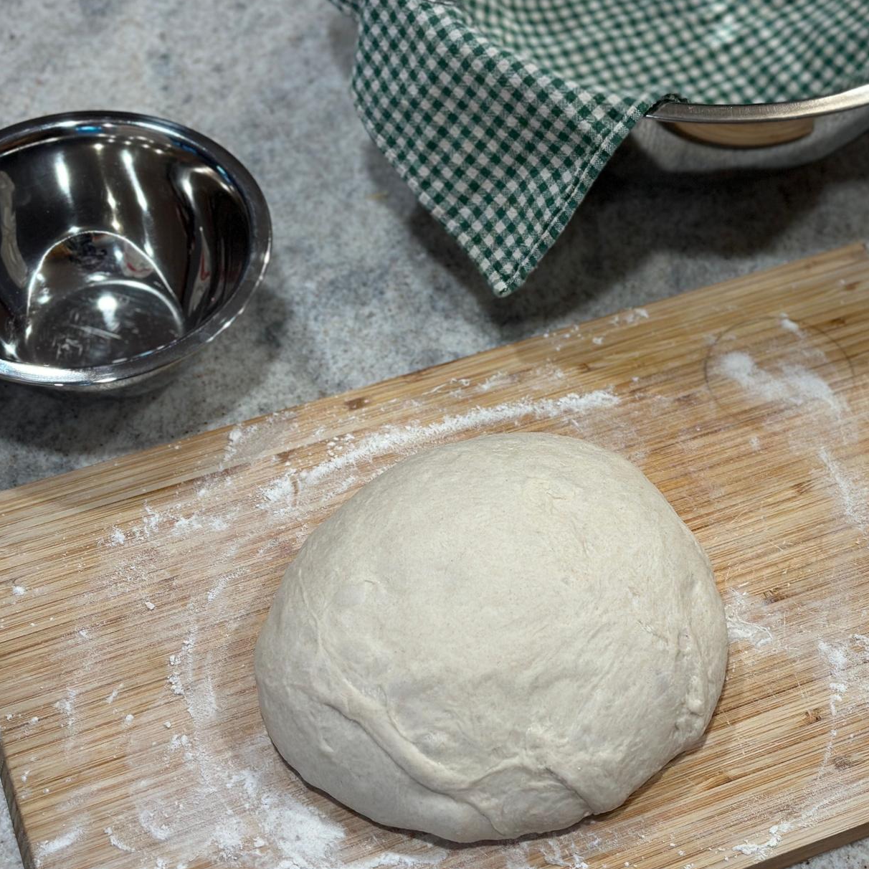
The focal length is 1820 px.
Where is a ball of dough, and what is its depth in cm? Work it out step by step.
Position in the image: (495, 640)
Edges: (263, 702), (713, 582)
Span in the image = √((713 − 263)² + (702 − 582)²) = 466 px
Physical span ≈ 16.6 cm
Depth = focal length × physical span / span in the image = 1820 × 16.6 / 466 = 64.8 cm
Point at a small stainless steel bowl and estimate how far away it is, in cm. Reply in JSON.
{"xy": [82, 249], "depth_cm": 78.7}
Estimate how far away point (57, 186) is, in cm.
77.7
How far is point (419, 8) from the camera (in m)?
0.723
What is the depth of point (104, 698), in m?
0.679
